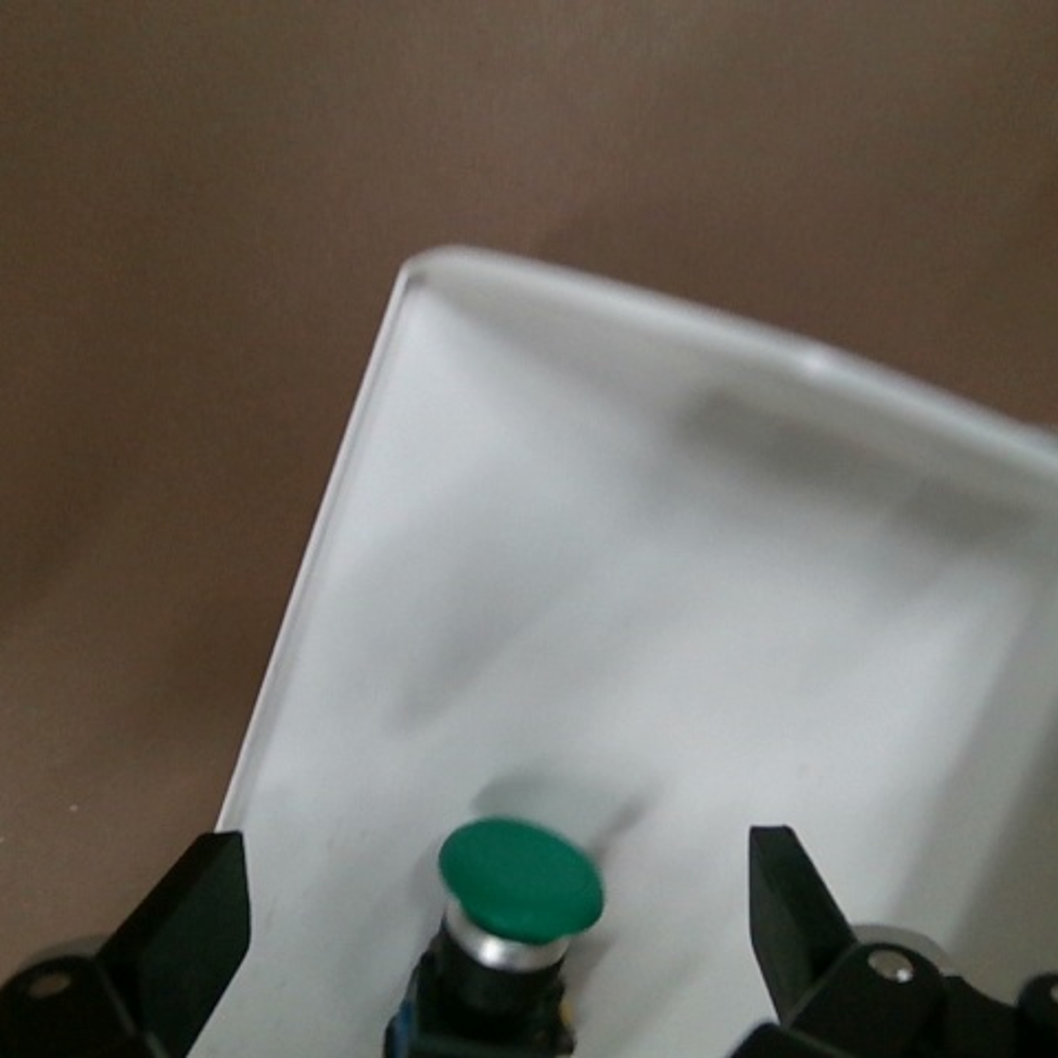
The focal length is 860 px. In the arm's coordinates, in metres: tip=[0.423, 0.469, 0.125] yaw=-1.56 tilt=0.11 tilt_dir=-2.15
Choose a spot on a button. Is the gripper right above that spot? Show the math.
Button: at (523, 878)
Where the gripper would land: (490, 737)
Error right in the picture ~ 0.007 m
Error up in the picture ~ -0.025 m
Picture right, in the arm's axes = (cos(yaw), sin(yaw)) = (cos(-1.56), sin(-1.56)) = (0.011, -1.000)
Picture up, in the arm's axes = (-sin(yaw), cos(yaw)) = (1.000, 0.011)
Move = error right * picture right + error up * picture up = 0.007 * (0.011, -1.000) + (-0.025) * (1.000, 0.011) = (-0.025, -0.007) m
Goal = tip + move = (0.423, 0.469) + (-0.025, -0.007) = (0.398, 0.462) m
Length of the move = sqrt((-0.025)**2 + (-0.007)**2) = 0.026 m
Lined up (within 0.02 m)? 0.026 >= 0.02, so no
